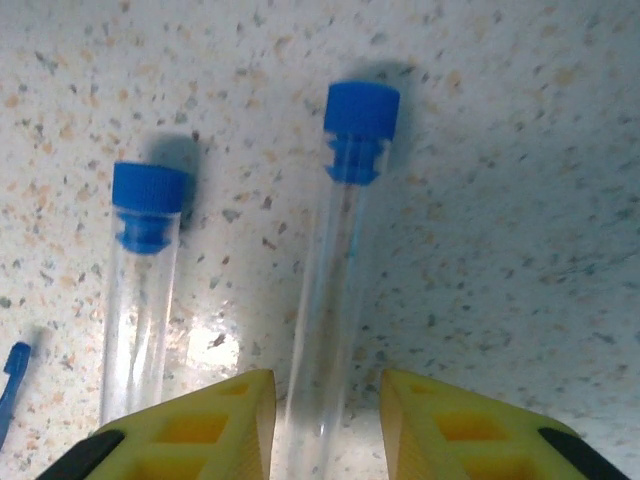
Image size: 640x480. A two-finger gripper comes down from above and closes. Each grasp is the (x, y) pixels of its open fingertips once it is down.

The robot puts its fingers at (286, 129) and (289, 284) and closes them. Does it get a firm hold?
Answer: No

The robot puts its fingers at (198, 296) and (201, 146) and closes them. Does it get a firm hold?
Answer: No

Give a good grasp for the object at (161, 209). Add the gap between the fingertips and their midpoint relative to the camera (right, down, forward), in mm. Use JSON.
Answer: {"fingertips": [[80, 180], [226, 235]], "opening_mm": 40, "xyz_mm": [-42, -9, 97]}

